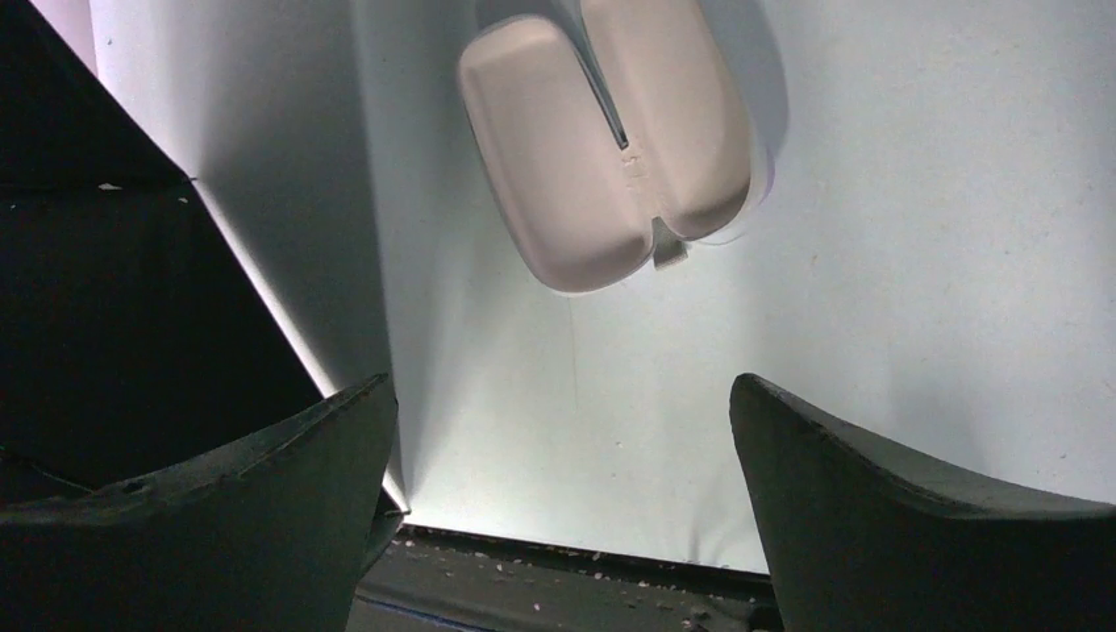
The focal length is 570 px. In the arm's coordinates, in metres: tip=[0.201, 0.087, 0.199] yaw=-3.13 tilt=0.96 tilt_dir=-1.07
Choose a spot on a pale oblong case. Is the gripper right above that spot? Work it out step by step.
Pale oblong case: at (606, 145)
Going straight down, the gripper lands at: (751, 328)
Gap right in the picture: about -0.087 m
Gap up in the picture: about 0.105 m
Picture right, in the arm's axes = (cos(yaw), sin(yaw)) = (cos(-3.13), sin(-3.13)) = (-1.000, -0.012)
Picture up, in the arm's axes = (-sin(yaw), cos(yaw)) = (0.012, -1.000)
Move = gap right * picture right + gap up * picture up = -0.087 * (-1.000, -0.012) + 0.105 * (0.012, -1.000) = (0.088, -0.104) m
Goal = tip + move = (0.201, 0.087) + (0.088, -0.104) = (0.289, -0.017) m
Distance to move = sqrt(0.088^2 + (-0.104)^2) = 0.136 m
Lined up (within 0.02 m)? 0.136 >= 0.02, so no
